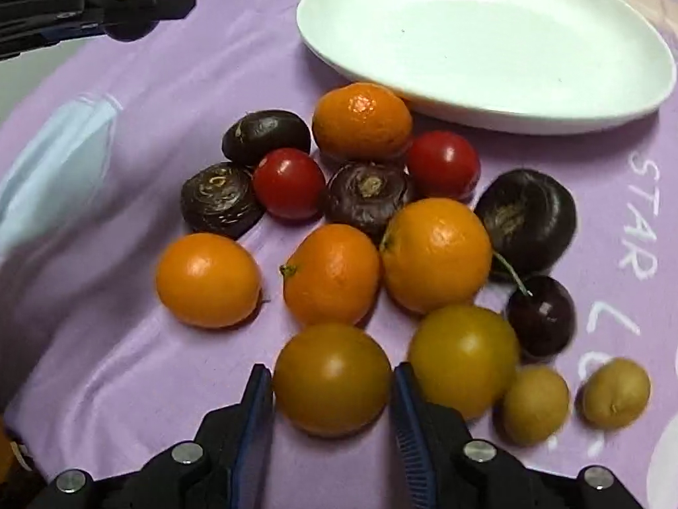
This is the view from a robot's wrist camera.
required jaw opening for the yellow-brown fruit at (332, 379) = 3.5 cm
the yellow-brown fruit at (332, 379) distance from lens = 10.9 cm
